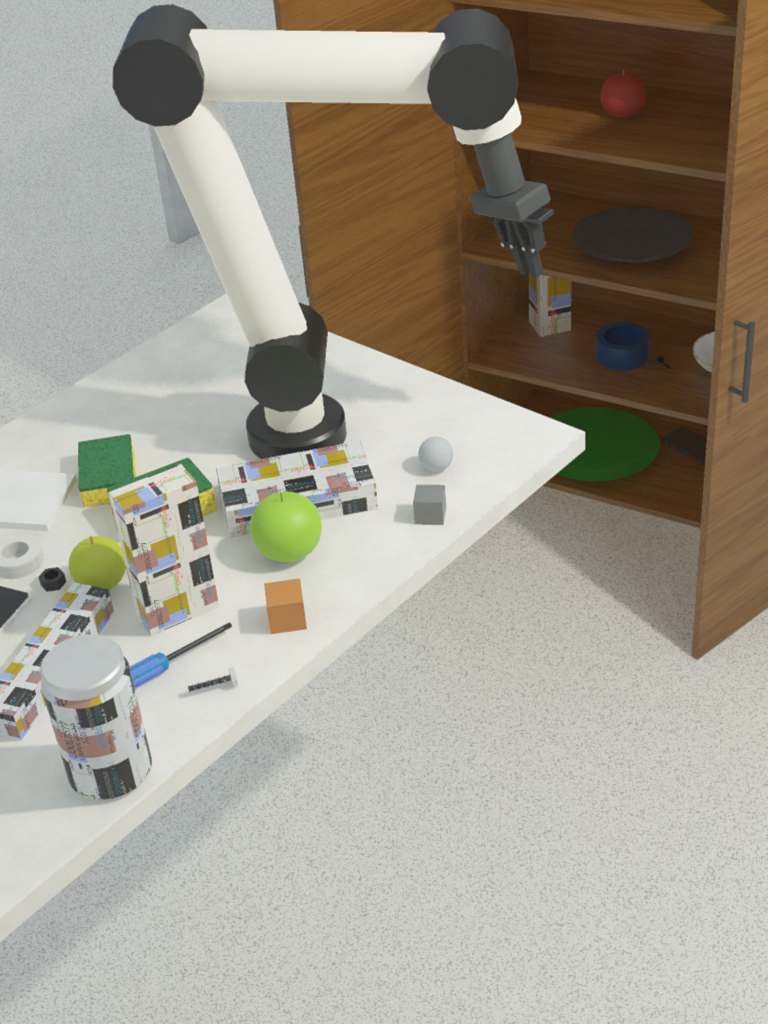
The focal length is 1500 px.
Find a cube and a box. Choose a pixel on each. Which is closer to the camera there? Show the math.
Cube: at (285, 606), depth ≈ 159.3 cm
Box: at (303, 474), depth ≈ 177.3 cm
Depths: 159.3 < 177.3
Closer: cube
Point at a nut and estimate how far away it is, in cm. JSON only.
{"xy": [52, 579], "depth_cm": 169.4}
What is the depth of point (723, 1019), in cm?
208.9
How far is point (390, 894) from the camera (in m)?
2.299
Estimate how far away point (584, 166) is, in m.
2.958
